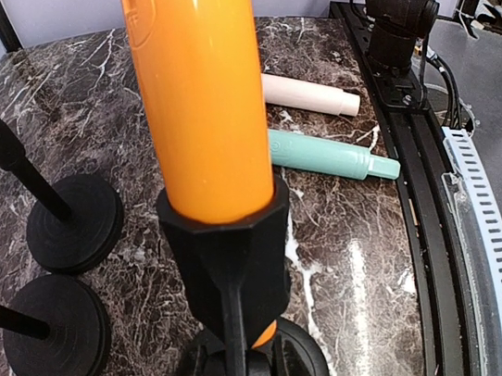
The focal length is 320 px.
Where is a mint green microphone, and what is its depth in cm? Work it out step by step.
Position in the image: (293, 150)
Edges: (330, 174), (335, 141)
Apparent span = √((335 − 330)² + (174 − 141)²) = 33 px
Real span ≈ 3.1 cm
Depth = focal length × real span / apparent span = 320 × 3.1 / 33 = 30.1 cm
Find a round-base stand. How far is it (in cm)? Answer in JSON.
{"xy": [70, 246], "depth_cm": 26.0}
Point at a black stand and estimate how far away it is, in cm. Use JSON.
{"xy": [56, 328], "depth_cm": 21.9}
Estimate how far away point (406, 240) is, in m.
0.259
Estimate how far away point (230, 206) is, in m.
0.077
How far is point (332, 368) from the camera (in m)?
0.208
